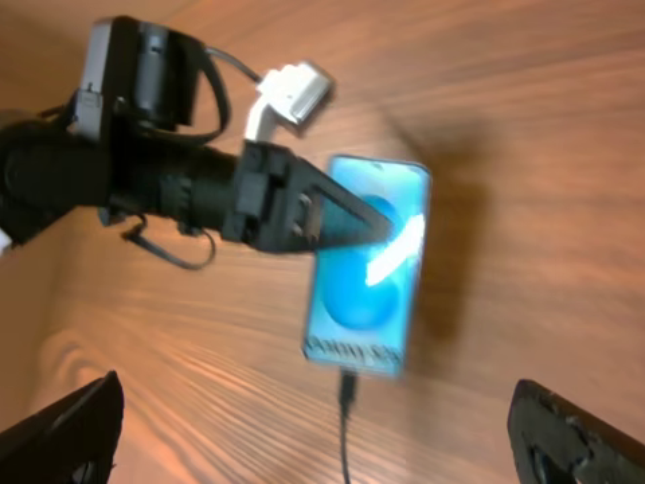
viewer distance to the point at x=629, y=312: 25.3 cm
closer to viewer the point at x=610, y=266 vs the point at x=446, y=239: the point at x=610, y=266
camera range to the point at x=198, y=222: 29.1 cm
the point at x=518, y=147 camera depth: 31.1 cm
